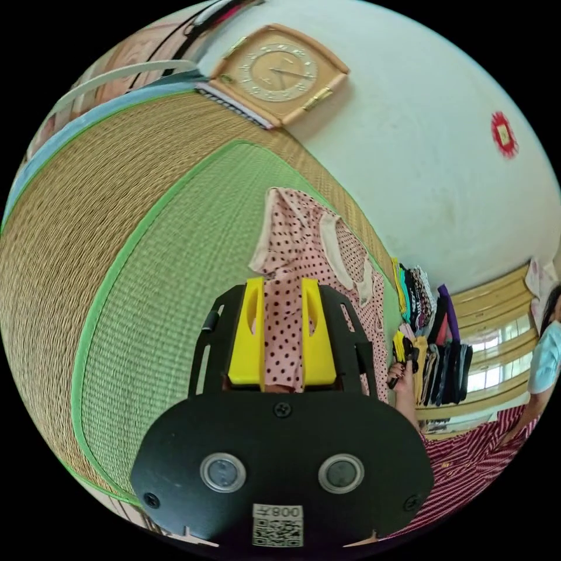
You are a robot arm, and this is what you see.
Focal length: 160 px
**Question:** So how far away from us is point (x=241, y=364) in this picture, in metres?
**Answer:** Close to 0.067 metres.

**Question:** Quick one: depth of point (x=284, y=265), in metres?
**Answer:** 0.276 metres from the camera.

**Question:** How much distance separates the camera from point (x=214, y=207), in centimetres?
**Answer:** Looks like 21.9 centimetres.

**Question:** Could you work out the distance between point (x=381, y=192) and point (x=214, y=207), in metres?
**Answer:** That's roughly 0.796 metres.

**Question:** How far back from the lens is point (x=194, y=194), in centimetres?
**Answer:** Its depth is about 20.2 centimetres.

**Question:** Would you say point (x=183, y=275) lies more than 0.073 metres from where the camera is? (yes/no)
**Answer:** Yes

